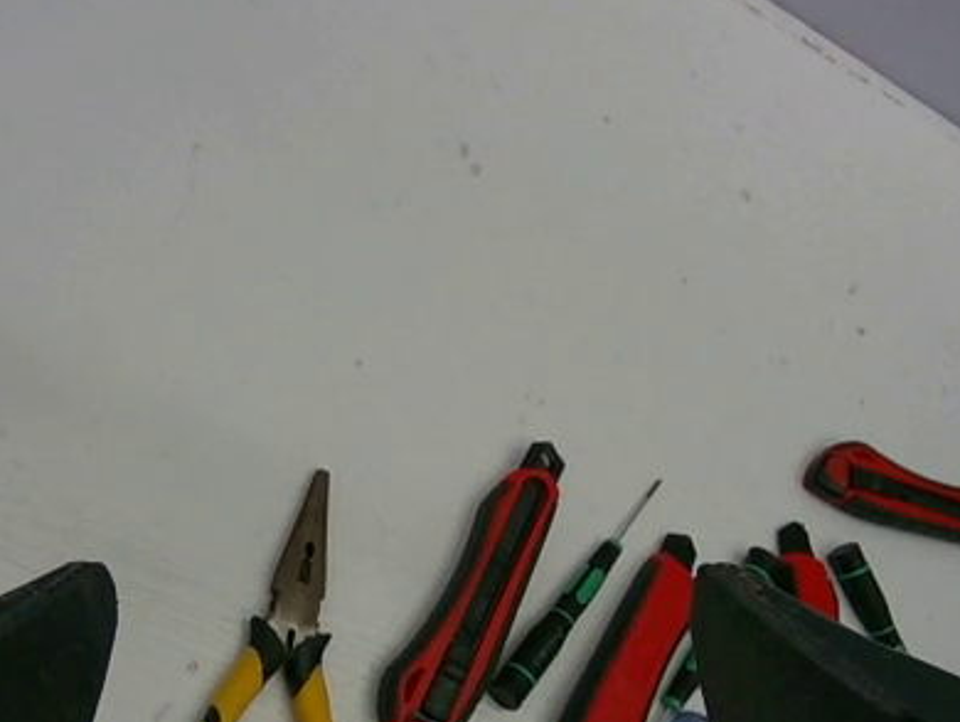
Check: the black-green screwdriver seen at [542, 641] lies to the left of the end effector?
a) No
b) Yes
a
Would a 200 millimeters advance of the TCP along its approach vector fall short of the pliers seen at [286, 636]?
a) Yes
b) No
b
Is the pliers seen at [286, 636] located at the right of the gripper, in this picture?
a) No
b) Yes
a
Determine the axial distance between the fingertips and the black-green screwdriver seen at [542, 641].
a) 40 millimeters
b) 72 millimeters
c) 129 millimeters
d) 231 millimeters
c
